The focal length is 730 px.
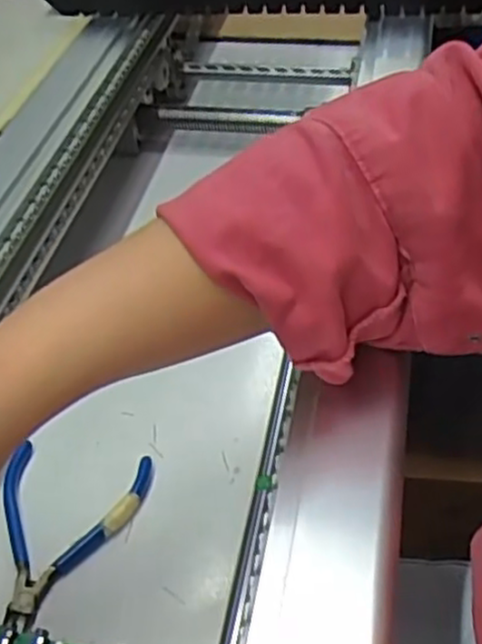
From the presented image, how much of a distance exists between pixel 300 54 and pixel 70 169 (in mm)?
432

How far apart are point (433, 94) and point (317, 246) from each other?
0.235 ft

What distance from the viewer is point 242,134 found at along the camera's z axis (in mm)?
652

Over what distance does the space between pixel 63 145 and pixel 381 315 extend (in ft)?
0.950

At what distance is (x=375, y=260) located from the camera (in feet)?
0.885

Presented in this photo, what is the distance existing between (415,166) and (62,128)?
304 mm

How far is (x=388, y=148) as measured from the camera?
0.857 ft

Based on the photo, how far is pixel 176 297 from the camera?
25.5 cm

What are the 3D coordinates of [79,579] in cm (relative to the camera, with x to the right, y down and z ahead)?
(-8.6, 13.7, 38.2)

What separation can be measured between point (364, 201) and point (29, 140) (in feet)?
0.954

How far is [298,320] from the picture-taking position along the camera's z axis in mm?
266

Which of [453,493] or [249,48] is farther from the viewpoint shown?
[453,493]

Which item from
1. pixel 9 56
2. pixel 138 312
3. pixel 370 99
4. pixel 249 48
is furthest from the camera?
pixel 249 48

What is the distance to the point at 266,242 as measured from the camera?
0.259 meters

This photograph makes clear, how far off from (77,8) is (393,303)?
0.446 metres

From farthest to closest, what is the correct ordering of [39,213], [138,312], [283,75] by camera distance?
[283,75] → [39,213] → [138,312]

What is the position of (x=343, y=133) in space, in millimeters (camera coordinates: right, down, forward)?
(37, -67, 266)

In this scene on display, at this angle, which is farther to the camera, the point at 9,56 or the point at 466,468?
the point at 466,468

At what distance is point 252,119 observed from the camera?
0.639 metres

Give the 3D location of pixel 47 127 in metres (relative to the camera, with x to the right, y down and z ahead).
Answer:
(-0.129, -0.129, 0.492)

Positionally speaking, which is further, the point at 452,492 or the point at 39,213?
the point at 452,492

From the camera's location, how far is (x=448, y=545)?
2.994ft

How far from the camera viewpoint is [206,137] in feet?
2.194
